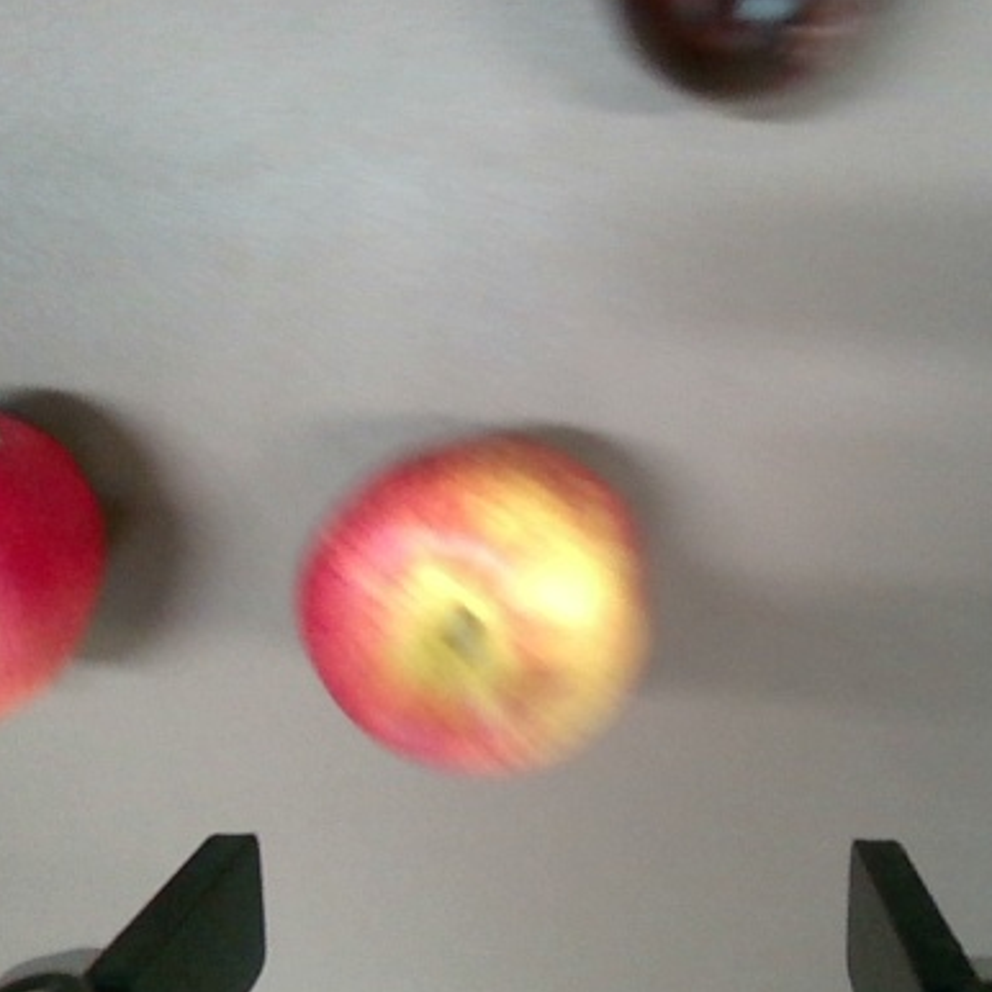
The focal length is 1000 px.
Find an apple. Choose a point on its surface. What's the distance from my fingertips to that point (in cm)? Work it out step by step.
Where the fingertips would meet: at (554, 891), depth: about 16.4 cm
Apple: at (474, 605), depth: about 20.1 cm
Ahead = object depth - fingertip depth = 20.1 - 16.4 = 3.7 cm
Right of the fingertips: about -1.8 cm
Down from the fingertips: about -4.4 cm
Straight-line distance = sqrt(ahead^2 + right^2 + down^2) = sqrt(3.7^2 + (-1.8)^2 + (-4.4)^2) = 6.0 cm
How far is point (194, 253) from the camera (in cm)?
25.1
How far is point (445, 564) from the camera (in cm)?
19.8
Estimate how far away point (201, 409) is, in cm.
26.2
